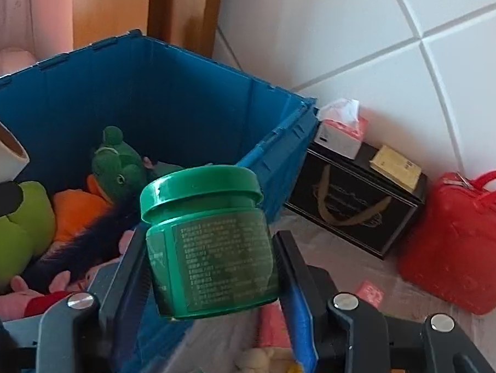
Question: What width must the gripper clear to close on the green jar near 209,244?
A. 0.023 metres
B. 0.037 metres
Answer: B

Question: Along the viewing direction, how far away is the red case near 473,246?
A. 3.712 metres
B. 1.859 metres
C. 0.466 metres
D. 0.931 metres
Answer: C

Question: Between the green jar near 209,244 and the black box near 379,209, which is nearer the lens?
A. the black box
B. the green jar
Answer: B

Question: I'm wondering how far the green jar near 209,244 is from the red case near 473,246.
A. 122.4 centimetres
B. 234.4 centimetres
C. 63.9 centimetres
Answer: C

